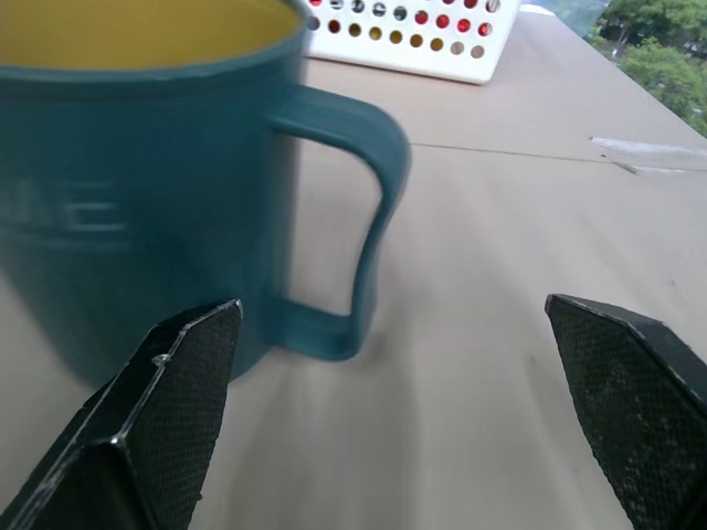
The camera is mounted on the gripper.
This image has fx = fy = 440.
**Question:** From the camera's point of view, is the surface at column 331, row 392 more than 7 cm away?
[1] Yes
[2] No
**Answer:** [1] Yes

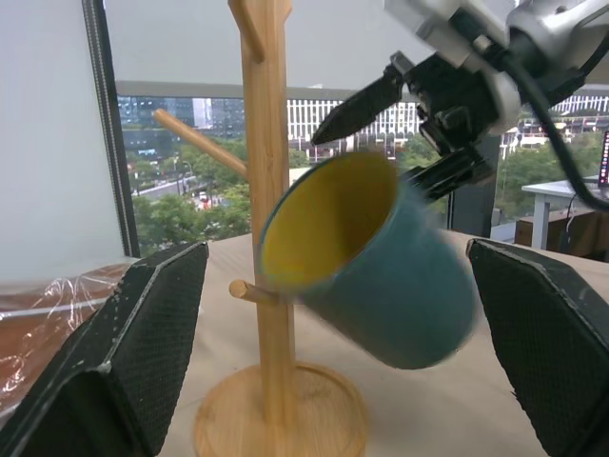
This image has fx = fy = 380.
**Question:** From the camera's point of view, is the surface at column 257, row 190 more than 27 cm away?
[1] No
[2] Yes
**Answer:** [1] No

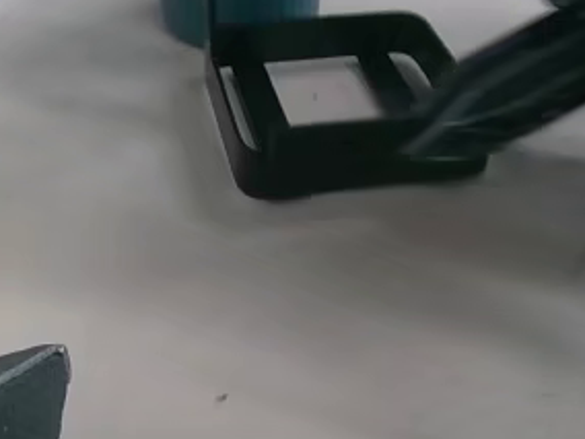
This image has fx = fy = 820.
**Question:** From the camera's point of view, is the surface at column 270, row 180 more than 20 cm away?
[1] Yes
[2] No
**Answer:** [1] Yes

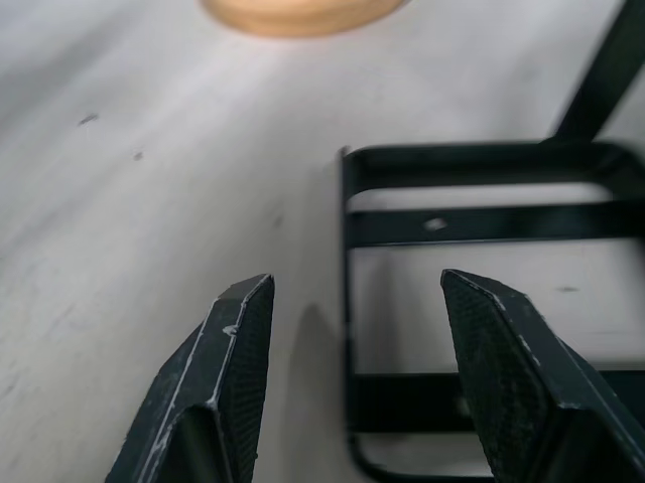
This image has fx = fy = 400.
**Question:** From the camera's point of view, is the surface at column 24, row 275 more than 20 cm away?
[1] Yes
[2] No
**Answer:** [2] No

